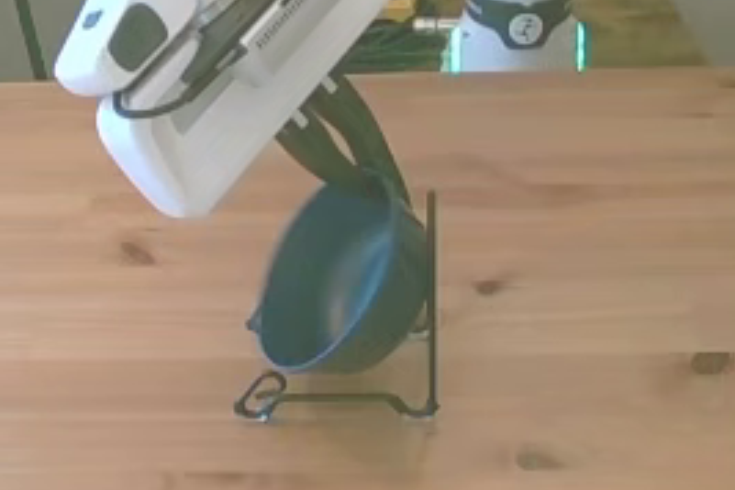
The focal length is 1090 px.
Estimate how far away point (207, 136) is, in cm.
56.9
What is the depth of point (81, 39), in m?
0.556
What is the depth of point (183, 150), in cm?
56.1
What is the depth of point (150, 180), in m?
0.553
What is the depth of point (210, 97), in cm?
56.9
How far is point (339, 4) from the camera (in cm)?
61.1
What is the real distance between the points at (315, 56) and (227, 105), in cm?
6.1
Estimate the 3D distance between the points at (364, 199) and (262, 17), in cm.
12.6
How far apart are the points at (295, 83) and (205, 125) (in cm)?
5.9
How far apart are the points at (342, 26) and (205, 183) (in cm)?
12.1
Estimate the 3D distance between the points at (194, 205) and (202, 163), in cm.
2.2
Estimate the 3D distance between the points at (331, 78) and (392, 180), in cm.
7.3
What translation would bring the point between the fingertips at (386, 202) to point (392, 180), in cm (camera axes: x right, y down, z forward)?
0.3, -1.4, -1.2
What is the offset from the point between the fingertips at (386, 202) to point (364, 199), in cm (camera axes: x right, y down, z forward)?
-1.3, -0.2, -1.5
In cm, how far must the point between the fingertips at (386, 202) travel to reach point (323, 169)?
5.1
